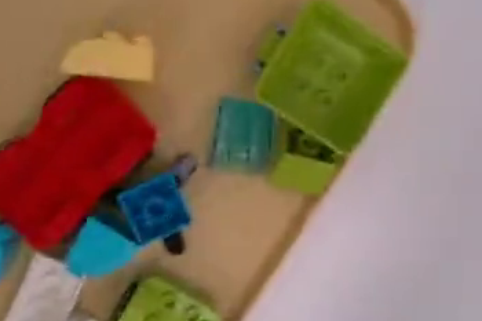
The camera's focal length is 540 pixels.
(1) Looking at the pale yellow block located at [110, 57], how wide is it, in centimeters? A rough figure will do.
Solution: 3 centimeters
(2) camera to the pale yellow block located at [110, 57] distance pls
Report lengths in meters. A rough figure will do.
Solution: 0.29 meters
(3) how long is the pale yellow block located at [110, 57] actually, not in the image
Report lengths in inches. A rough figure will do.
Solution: 2 inches
